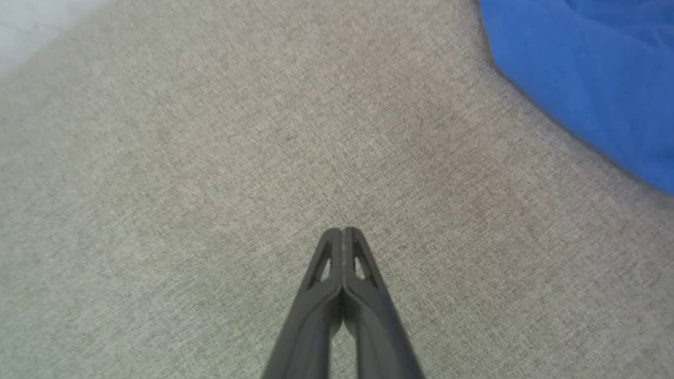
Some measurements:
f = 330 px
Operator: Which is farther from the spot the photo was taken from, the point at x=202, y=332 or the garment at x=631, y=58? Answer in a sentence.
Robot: The point at x=202, y=332 is more distant.
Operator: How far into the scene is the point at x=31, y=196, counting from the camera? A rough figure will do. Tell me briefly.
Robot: About 192 millimetres from the camera.
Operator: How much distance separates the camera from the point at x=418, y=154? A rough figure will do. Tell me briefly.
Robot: Somewhere near 148 millimetres.
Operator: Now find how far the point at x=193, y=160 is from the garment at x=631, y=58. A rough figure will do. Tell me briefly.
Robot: Close to 198 millimetres.
